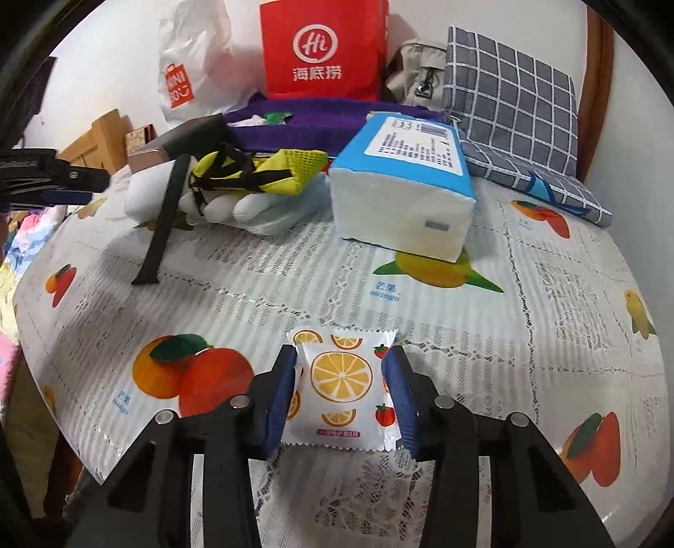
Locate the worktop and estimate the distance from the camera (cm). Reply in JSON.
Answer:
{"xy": [526, 337], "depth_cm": 12.8}

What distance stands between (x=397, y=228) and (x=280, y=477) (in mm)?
152

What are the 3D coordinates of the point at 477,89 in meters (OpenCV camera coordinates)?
(0.206, -0.300, 0.268)

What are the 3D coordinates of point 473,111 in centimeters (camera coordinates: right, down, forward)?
(20.1, -26.9, 29.3)

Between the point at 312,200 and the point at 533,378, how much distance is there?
7.89 inches

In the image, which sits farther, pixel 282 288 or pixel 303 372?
pixel 282 288

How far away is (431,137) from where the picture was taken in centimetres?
17.9

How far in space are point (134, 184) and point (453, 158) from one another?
29.2 cm

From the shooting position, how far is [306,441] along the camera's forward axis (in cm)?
9.7

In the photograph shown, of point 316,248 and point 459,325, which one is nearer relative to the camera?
point 459,325

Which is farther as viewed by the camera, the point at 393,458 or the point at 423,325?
the point at 423,325

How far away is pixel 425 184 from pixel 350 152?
0.179ft

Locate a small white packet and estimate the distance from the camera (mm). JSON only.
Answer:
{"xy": [342, 389], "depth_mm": 110}

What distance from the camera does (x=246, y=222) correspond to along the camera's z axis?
6.49 inches

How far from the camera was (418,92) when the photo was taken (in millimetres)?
348

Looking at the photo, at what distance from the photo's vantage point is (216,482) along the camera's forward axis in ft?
0.14

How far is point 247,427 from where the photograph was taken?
2.58 inches

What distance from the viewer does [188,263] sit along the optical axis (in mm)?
167

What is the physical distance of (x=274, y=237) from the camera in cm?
18.2
